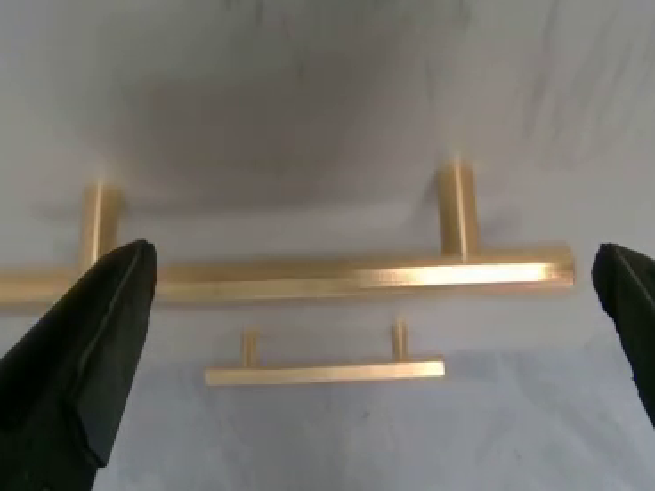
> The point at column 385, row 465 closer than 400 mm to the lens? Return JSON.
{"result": false}
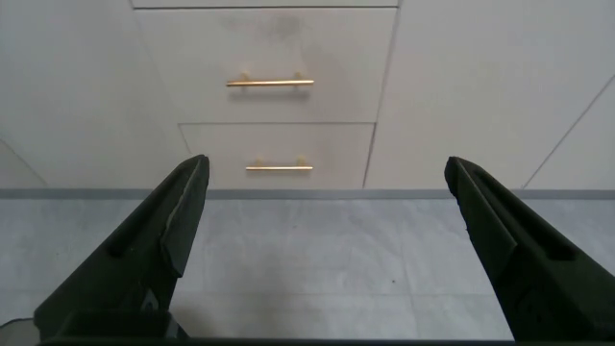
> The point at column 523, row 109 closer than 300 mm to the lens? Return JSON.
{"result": false}
